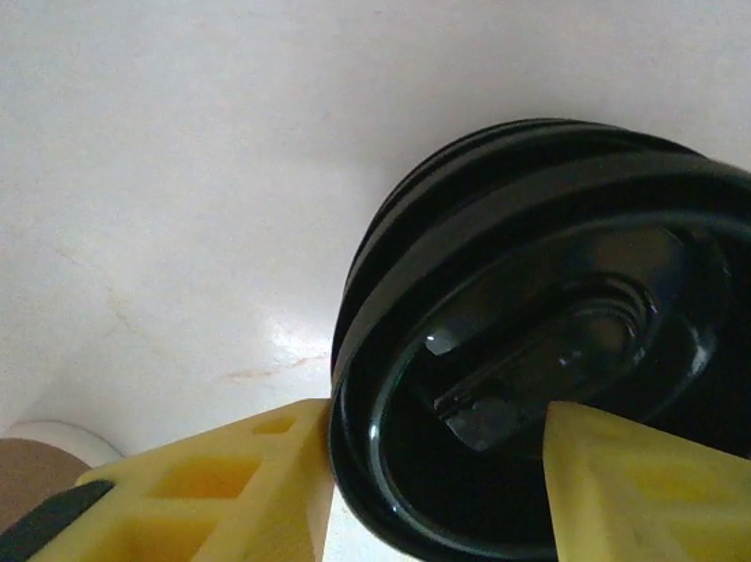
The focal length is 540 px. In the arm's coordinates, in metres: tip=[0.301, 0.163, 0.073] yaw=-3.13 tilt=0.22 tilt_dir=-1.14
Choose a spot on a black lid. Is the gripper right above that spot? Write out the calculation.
Black lid: pixel (596, 265)
Spot straight below the gripper: (444, 409)
Gap right in the picture ≈ 0.027 m
Gap up in the picture ≈ 0.027 m
Picture right, in the arm's axes = (cos(yaw), sin(yaw)) = (cos(-3.13), sin(-3.13)) = (-1.000, -0.012)
Picture up, in the arm's axes = (-sin(yaw), cos(yaw)) = (0.012, -1.000)
Move = gap right · picture right + gap up · picture up = 0.027 · (-1.000, -0.012) + 0.027 · (0.012, -1.000) = (-0.027, -0.027) m
New position = tip + move = (0.301, 0.163) + (-0.027, -0.027) = (0.274, 0.136) m
Length of the move = √((-0.027)² + (-0.027)²) = 0.038 m
Lined up (within 0.02 m)? 0.038 ≥ 0.02, so no
